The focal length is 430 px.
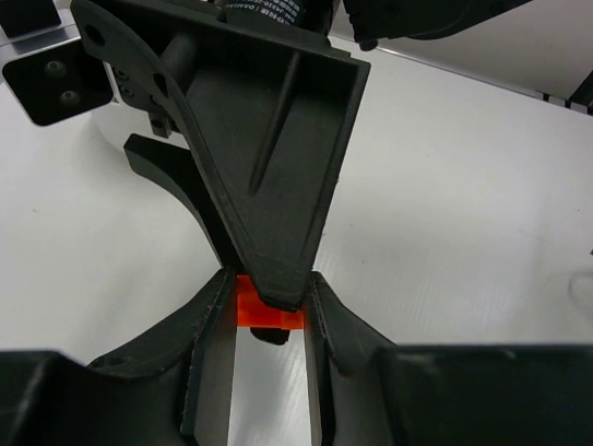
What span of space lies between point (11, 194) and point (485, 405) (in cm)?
49.0

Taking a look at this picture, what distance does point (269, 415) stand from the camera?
1.097ft

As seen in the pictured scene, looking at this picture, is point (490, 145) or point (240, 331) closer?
point (240, 331)

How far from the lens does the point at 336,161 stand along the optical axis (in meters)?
0.14

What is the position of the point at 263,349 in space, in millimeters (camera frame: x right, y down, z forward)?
(-28, 107, 361)

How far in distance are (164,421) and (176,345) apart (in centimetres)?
2.1

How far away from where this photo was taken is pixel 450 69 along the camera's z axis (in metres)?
0.58

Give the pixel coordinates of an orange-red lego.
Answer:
(262, 304)

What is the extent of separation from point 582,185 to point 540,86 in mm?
204

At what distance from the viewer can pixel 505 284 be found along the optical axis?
41.2cm

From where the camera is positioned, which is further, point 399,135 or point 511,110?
point 511,110

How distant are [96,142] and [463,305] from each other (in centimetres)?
41.1

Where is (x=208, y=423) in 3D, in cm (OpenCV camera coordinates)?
(-2.0, 4.5, 9.4)

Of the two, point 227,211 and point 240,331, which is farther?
point 240,331

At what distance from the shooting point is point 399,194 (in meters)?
0.46

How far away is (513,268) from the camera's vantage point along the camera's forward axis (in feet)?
1.39

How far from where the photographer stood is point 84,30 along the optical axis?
14.9cm

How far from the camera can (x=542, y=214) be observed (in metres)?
0.46
